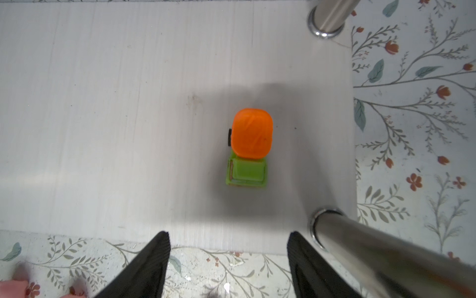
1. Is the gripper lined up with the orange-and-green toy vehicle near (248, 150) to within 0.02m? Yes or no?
no
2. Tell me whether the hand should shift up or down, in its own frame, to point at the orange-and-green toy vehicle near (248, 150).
up
